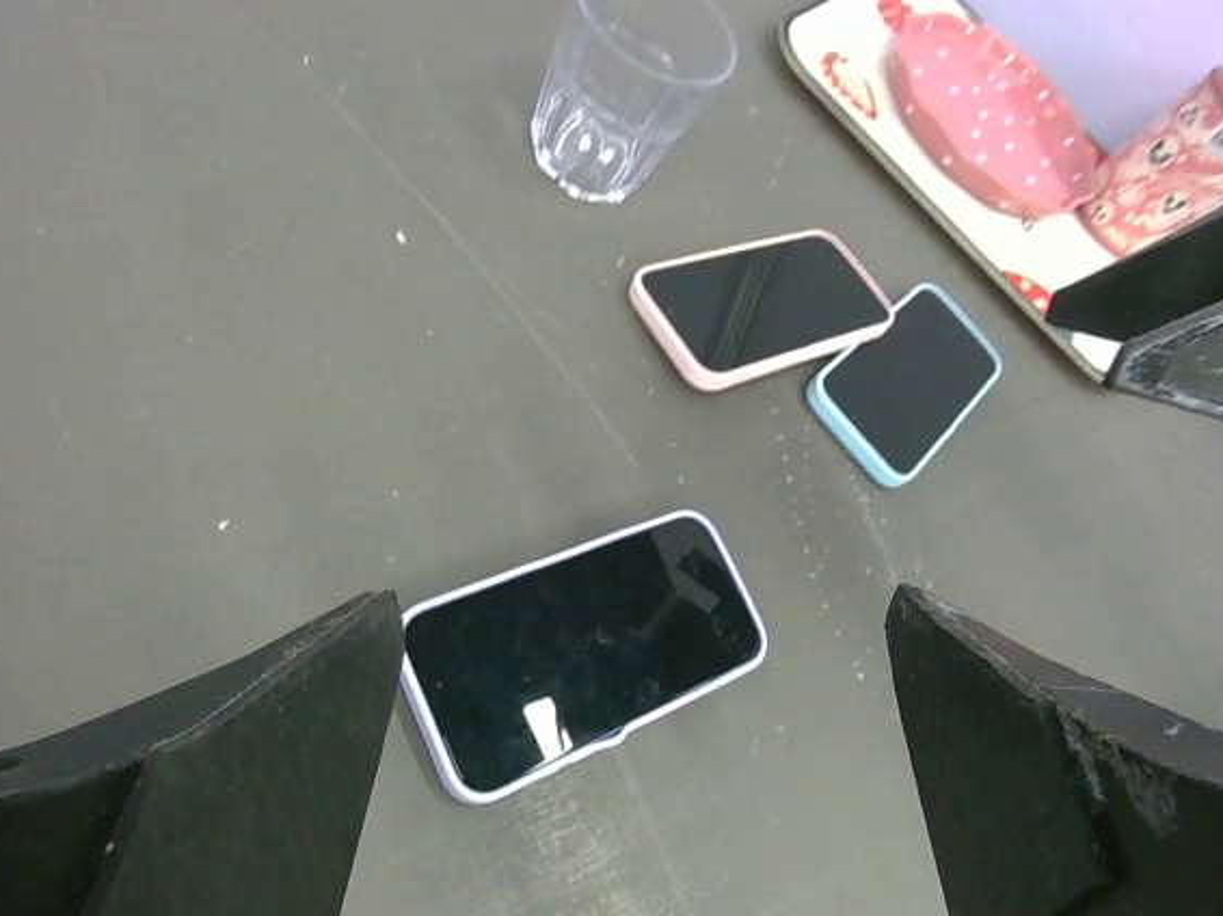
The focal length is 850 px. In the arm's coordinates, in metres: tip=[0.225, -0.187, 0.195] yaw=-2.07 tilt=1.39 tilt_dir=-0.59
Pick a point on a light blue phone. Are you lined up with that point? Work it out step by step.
Light blue phone: at (899, 392)
Going straight down, the gripper lands at: (425, 785)
Error right in the image ≈ 0.234 m
Error up in the image ≈ 0.228 m
Image right, in the arm's axes = (cos(yaw), sin(yaw)) = (cos(-2.07), sin(-2.07)) = (-0.479, -0.878)
Image up, in the arm's axes = (-sin(yaw), cos(yaw)) = (0.878, -0.479)
Move = error right * image right + error up * image up = 0.234 * (-0.479, -0.878) + 0.228 * (0.878, -0.479) = (0.088, -0.315) m
Target = tip + move = (0.225, -0.187) + (0.088, -0.315) = (0.313, -0.502) m
Length of the move = sqrt(0.088^2 + (-0.315)^2) = 0.327 m
Lined up (within 0.02 m)? 0.327 >= 0.02, so no
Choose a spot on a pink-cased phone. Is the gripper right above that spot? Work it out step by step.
Pink-cased phone: at (707, 381)
Going straight down, the gripper lands at: (425, 785)
Error right in the image ≈ 0.108 m
Error up in the image ≈ 0.193 m
Image right, in the arm's axes = (cos(yaw), sin(yaw)) = (cos(-2.07), sin(-2.07)) = (-0.479, -0.878)
Image up, in the arm's axes = (-sin(yaw), cos(yaw)) = (0.878, -0.479)
Move = error right * image right + error up * image up = 0.108 * (-0.479, -0.878) + 0.193 * (0.878, -0.479) = (0.118, -0.187) m
Target = tip + move = (0.225, -0.187) + (0.118, -0.187) = (0.343, -0.374) m
Length of the move = sqrt(0.118^2 + (-0.187)^2) = 0.221 m
Lined up (within 0.02 m)? 0.221 >= 0.02, so no
